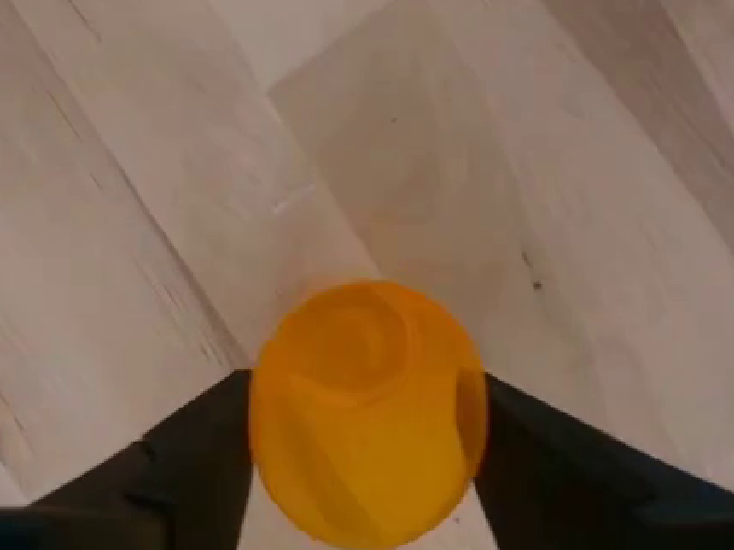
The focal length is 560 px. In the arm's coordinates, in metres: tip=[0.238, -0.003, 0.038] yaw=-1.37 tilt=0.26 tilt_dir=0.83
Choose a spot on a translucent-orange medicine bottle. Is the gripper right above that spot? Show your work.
Translucent-orange medicine bottle: pixel (367, 412)
Spot straight below the gripper: (363, 389)
Gap right in the image ≈ 0.001 m
Gap up in the image ≈ 0.002 m
Image right, in the arm's axes = (cos(yaw), sin(yaw)) = (cos(-1.37), sin(-1.37)) = (0.199, -0.980)
Image up, in the arm's axes = (-sin(yaw), cos(yaw)) = (0.980, 0.199)
Move = gap right · image right + gap up · image up = 0.001 · (0.199, -0.980) + 0.002 · (0.980, 0.199) = (0.002, -0.001) m
Goal = tip + move = (0.238, -0.003) + (0.002, -0.001) = (0.240, -0.004) m
Length of the move = √(0.002² + (-0.001)²) = 0.002 m
Lined up (within 0.02 m)? 0.002 < 0.02, so yes
